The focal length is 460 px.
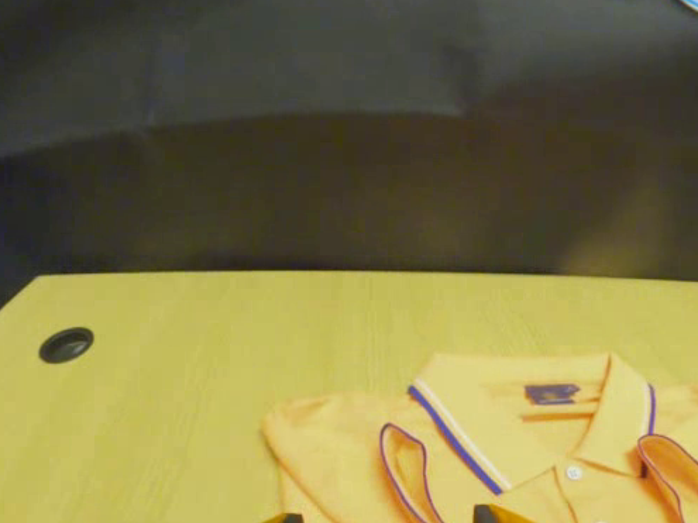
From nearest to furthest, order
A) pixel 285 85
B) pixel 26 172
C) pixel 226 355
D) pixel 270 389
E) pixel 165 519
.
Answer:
1. pixel 165 519
2. pixel 270 389
3. pixel 226 355
4. pixel 285 85
5. pixel 26 172

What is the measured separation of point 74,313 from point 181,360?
0.514 ft

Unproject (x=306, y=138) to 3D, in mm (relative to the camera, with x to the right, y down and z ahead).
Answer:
(-38, -124, 385)

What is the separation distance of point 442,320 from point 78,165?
403 millimetres

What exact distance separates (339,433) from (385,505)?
2.14 inches

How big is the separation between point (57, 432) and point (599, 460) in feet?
1.124

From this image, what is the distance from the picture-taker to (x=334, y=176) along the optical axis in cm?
39.9

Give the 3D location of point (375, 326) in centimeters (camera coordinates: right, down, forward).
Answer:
(2.1, 5.7, 34.6)

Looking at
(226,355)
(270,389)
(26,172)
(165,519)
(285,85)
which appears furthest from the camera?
(26,172)

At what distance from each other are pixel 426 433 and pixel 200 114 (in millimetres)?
351

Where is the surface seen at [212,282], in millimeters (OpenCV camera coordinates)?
(-131, 20, 418)

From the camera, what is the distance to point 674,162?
355 millimetres

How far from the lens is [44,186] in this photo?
0.417 metres

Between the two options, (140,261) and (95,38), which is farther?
(140,261)

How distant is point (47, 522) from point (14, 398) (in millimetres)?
137

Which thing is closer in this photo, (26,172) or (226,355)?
(226,355)

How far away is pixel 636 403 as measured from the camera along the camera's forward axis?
0.742 feet

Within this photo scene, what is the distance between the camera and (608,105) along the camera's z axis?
1.117ft

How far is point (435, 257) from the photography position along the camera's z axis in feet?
1.399

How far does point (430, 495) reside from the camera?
0.191 metres

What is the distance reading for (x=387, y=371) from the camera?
0.971ft

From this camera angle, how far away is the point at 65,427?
0.243 metres

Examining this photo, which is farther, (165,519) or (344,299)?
(344,299)
